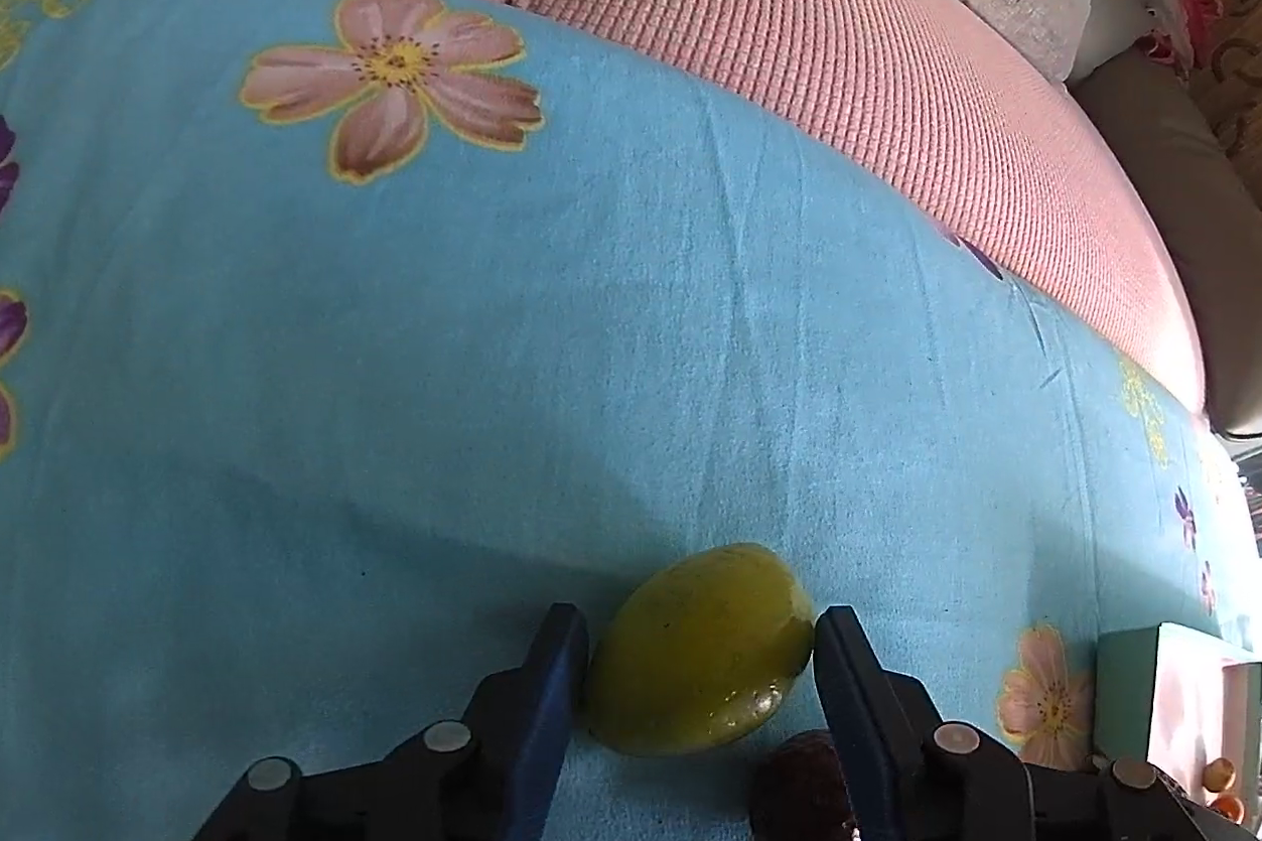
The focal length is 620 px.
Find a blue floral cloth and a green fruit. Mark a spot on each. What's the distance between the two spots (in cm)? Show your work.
Blue floral cloth: pixel (321, 322), depth ≈ 11.1 cm
Green fruit: pixel (702, 654), depth ≈ 10.7 cm
Offset across the image ≈ 10.2 cm
Depth offset = 11.1 − 10.7 = 0.4 cm
Straight-line distance = √(offset across the image² + depth offset²) = √(10.2² + 0.4²) = 10.2 cm
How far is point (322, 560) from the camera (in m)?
0.10
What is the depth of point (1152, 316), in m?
0.42
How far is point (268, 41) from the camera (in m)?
0.11
